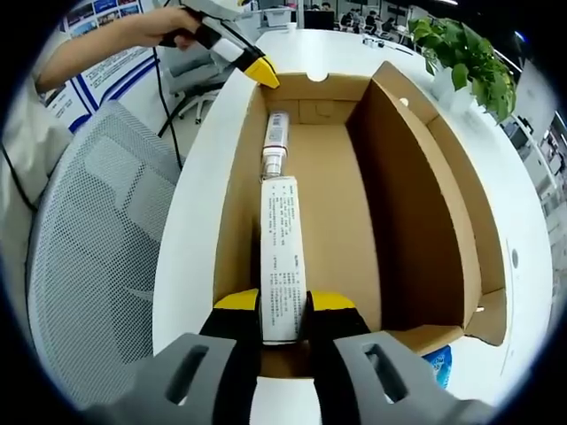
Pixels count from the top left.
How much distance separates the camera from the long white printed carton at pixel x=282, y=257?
115 mm, roughly.
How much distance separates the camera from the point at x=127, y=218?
182 mm, roughly.
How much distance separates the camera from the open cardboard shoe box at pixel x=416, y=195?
132 mm, roughly.
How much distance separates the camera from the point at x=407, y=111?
186 mm, roughly.
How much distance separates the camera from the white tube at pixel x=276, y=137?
213 mm, roughly.
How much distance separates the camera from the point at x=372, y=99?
192 mm, roughly.
